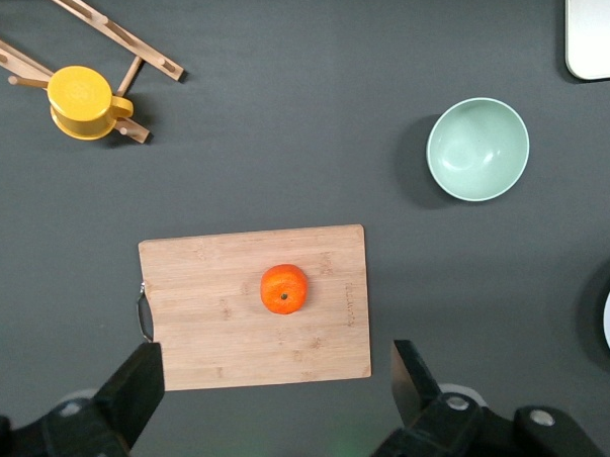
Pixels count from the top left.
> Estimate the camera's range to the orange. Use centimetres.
Depth: 52.6 cm.
